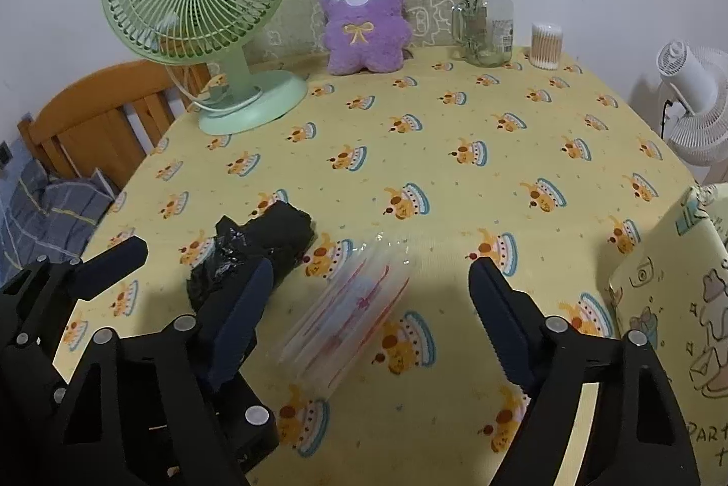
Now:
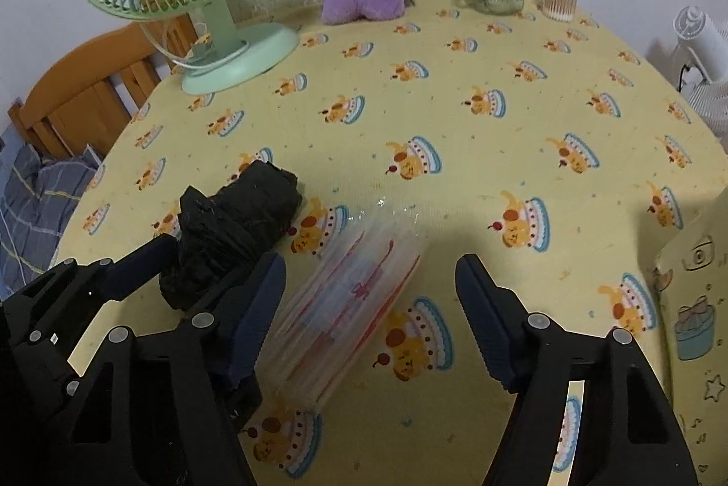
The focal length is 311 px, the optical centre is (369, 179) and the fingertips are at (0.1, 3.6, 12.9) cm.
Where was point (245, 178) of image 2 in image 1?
[268, 214]
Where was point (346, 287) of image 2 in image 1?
[352, 300]
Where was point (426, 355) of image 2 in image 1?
[414, 354]
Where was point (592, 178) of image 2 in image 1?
[558, 216]
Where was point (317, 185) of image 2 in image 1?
[327, 222]
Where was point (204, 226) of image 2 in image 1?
[235, 249]
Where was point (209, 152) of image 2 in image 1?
[230, 189]
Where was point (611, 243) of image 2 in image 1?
[570, 269]
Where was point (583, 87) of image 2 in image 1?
[558, 134]
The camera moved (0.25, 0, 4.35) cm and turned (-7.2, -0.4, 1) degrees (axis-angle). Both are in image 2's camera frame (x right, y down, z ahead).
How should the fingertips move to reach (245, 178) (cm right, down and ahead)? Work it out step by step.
In image 1: (268, 214)
Lens distortion: too large to triangulate
Depth by eye ≈ 16.4 cm
Right of the camera ≈ -7.0 cm
Down from the camera ≈ -0.1 cm
From the fingertips = (right, down, depth) - fingertips = (-7.0, -0.1, 16.4) - (0.1, 3.6, 12.9) = (-7.1, -3.7, 3.5) cm
Between the fingers? no
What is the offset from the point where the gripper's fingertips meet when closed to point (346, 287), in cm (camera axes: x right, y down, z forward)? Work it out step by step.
In image 1: (352, 300)
Lens distortion: too large to triangulate
Depth by eye ≈ 14.4 cm
Right of the camera ≈ -1.1 cm
Down from the camera ≈ 5.2 cm
From the fingertips = (right, down, depth) - fingertips = (-1.1, 5.2, 14.4) - (0.1, 3.6, 12.9) = (-1.2, 1.6, 1.5) cm
Between the fingers? no
